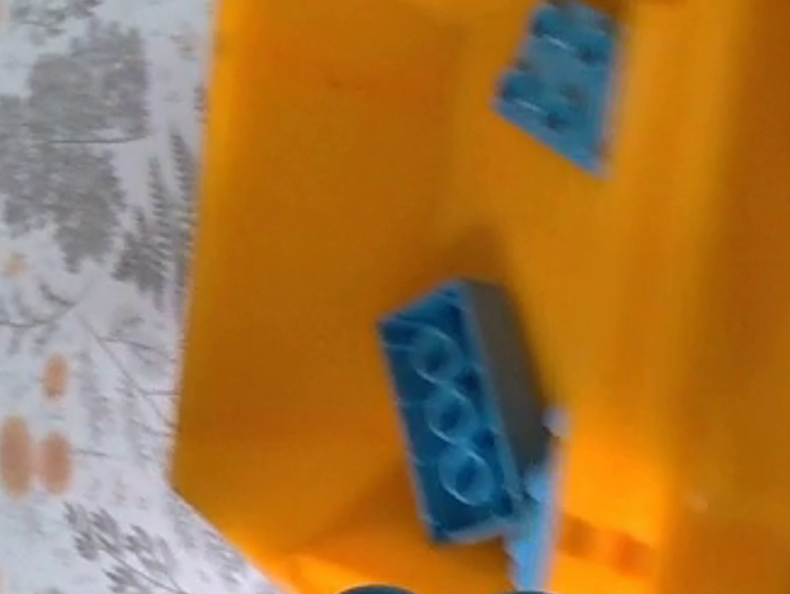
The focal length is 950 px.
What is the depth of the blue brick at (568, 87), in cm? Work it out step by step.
Real size ≈ 3.0 cm
Opposite edges: (543, 140), (603, 15)
Apparent size = √((603 - 543)² + (140 - 15)²) = 139 px
Depth = focal length × real size / apparent size = 950 × 3.0 / 139 = 20.5 cm
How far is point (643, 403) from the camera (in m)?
0.146
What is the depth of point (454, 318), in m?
0.246
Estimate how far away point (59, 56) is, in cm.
42.3
